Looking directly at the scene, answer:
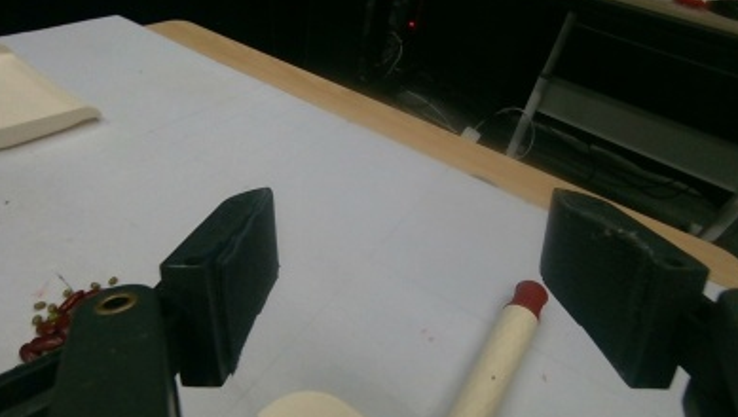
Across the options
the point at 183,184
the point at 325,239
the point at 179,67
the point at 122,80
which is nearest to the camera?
the point at 325,239

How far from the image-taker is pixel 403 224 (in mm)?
333

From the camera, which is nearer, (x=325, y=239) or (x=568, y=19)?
(x=325, y=239)

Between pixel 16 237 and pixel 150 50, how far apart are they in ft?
1.050

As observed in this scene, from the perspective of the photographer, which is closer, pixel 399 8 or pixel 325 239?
pixel 325 239

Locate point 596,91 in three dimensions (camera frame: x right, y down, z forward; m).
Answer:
(0.824, -0.422, 1.463)

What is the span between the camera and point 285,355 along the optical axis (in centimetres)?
23.6

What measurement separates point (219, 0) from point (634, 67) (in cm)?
137.0

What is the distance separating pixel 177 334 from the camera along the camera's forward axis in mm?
69

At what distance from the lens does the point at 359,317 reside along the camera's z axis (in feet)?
0.860

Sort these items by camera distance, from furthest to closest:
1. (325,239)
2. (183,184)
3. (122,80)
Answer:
(122,80)
(183,184)
(325,239)

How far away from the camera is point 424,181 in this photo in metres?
0.381

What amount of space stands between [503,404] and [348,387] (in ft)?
0.291

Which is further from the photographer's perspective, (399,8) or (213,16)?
(399,8)

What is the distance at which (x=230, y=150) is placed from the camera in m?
0.374

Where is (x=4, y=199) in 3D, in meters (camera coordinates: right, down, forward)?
(-0.256, -0.006, 0.293)

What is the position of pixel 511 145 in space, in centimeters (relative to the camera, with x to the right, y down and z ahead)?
(56.1, -25.0, 160.9)

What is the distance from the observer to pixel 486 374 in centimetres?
22.8

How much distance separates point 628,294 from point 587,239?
0.014 meters

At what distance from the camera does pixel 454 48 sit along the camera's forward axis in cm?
180.3

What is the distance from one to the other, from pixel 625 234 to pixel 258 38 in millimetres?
1582

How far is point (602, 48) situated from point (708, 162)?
530 millimetres

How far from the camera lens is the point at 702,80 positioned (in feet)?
4.168
